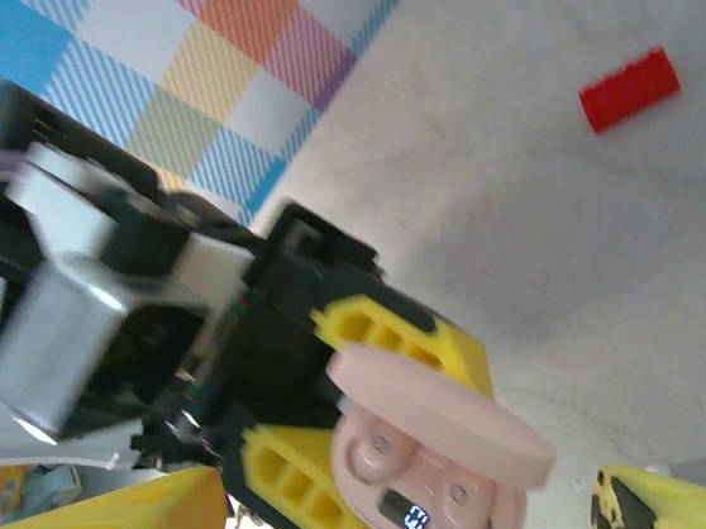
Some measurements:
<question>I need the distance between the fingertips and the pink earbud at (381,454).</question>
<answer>About 4.5 centimeters.</answer>
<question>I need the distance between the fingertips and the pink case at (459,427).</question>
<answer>About 2.1 centimeters.</answer>
